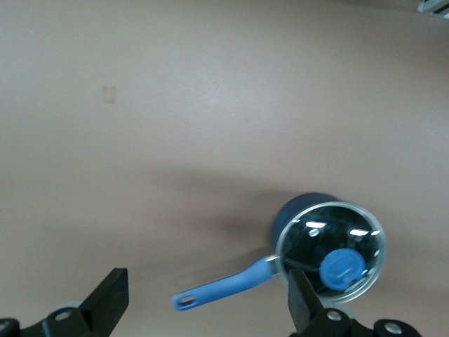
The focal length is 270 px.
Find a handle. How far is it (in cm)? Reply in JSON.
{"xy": [224, 286], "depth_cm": 41.9}
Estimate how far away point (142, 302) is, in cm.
52.7
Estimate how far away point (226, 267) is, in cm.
51.7
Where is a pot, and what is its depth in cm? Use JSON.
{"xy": [302, 210], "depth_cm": 41.6}
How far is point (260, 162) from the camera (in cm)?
48.7
